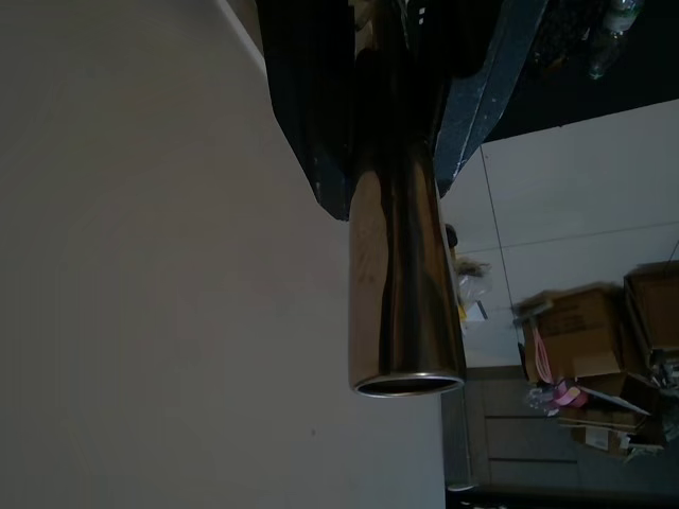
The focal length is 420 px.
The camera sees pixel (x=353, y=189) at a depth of 75 millimeters.
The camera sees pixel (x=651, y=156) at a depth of 930 millimeters.
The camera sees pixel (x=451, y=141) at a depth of 73 millimeters.
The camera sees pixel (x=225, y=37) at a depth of 664 millimeters.
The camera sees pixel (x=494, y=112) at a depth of 69 millimeters.
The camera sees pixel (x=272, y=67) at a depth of 68 millimeters.
